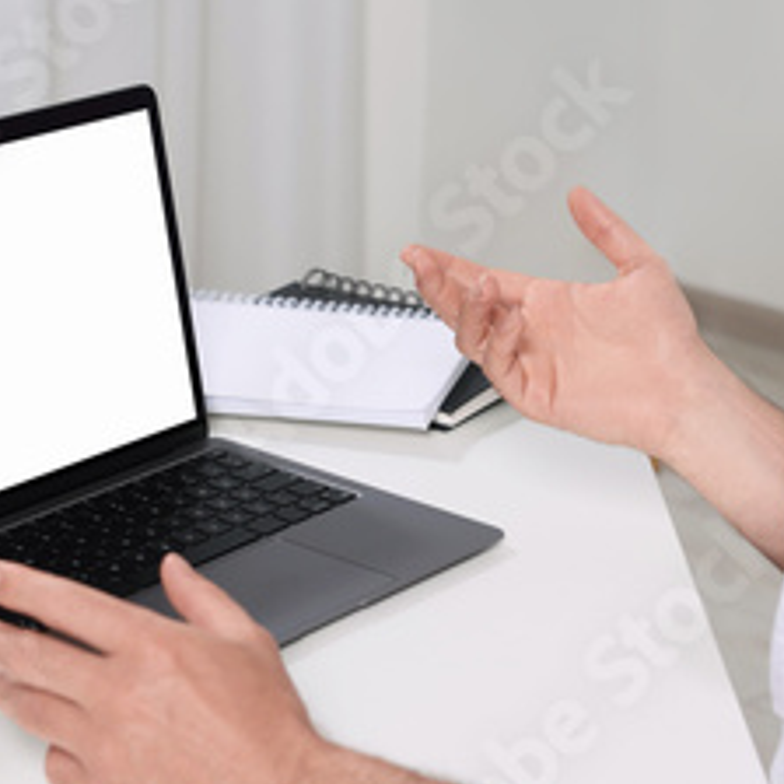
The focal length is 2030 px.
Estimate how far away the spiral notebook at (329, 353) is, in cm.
150.1
